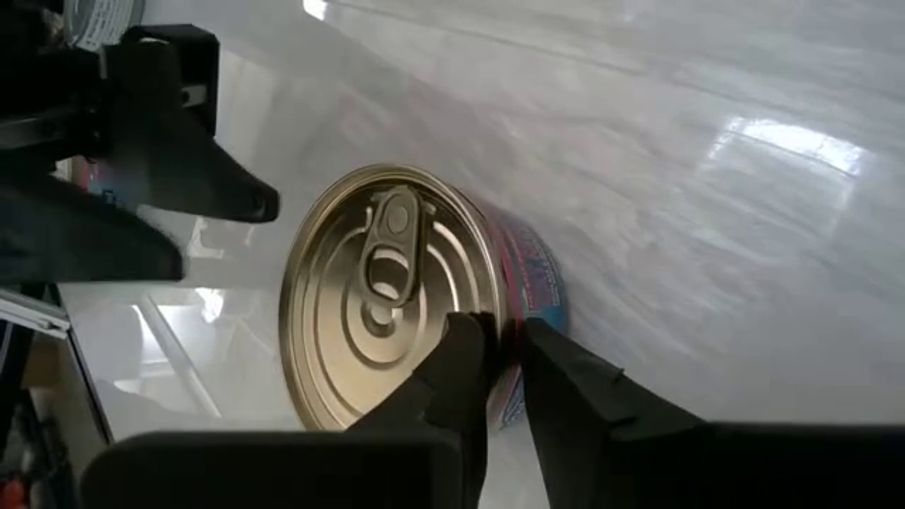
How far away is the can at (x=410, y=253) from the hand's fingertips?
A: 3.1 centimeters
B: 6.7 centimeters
A
